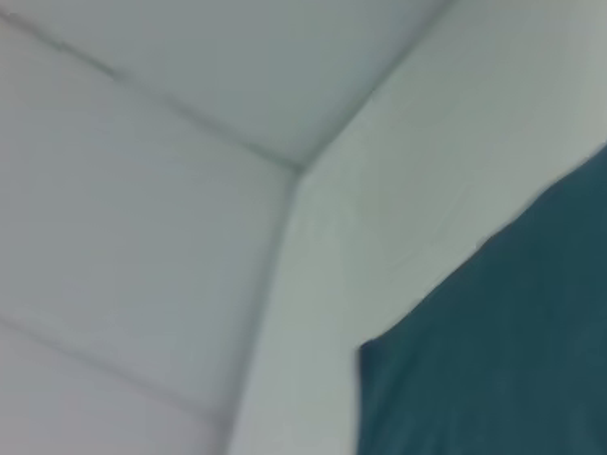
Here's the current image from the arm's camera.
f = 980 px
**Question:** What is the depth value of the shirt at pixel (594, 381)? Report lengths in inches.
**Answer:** 20.7 inches

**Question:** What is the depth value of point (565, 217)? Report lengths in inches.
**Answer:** 24.9 inches

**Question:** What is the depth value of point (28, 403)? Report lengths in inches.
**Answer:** 39.2 inches

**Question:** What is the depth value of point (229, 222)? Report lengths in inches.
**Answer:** 46.9 inches

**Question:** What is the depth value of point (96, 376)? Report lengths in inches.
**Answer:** 41.0 inches

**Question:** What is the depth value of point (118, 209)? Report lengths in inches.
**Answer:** 44.2 inches

